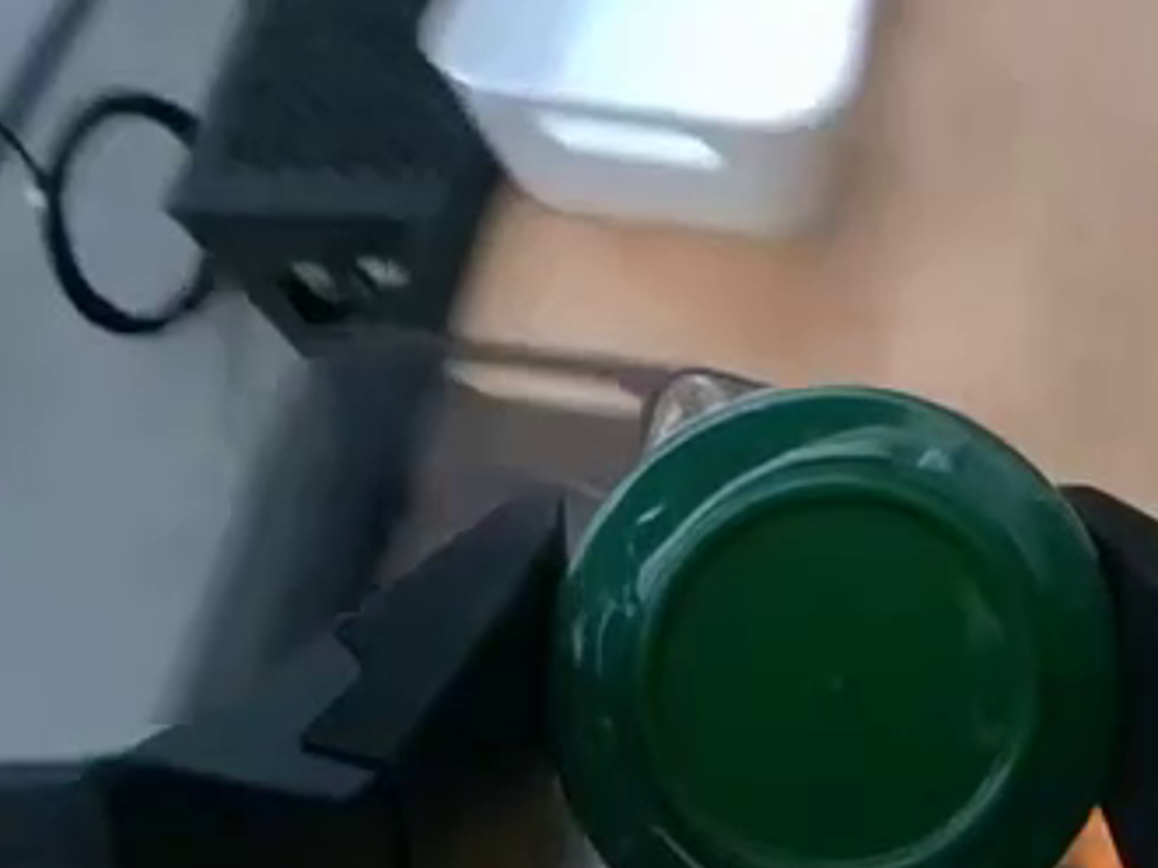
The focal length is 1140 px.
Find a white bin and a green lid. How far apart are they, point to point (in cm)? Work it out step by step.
White bin: at (652, 1), depth: about 47.5 cm
Green lid: at (830, 694), depth: about 8.0 cm
Difference in the image plane: about 17.6 cm
Depth difference = 47.5 - 8.0 = 39.5 cm
Distance = sqrt(difference in the image plane^2 + depth difference^2) = sqrt(17.6^2 + 39.5^2) = 43.2 cm
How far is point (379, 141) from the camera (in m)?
0.813
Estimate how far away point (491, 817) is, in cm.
7.5
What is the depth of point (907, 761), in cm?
8.0
